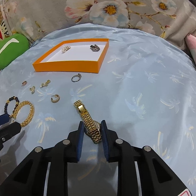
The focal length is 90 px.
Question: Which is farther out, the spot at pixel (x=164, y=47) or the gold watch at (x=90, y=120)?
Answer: the spot at pixel (x=164, y=47)

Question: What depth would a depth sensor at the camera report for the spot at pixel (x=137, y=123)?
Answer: approximately 126 mm

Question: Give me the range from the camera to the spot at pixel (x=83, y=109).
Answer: approximately 141 mm

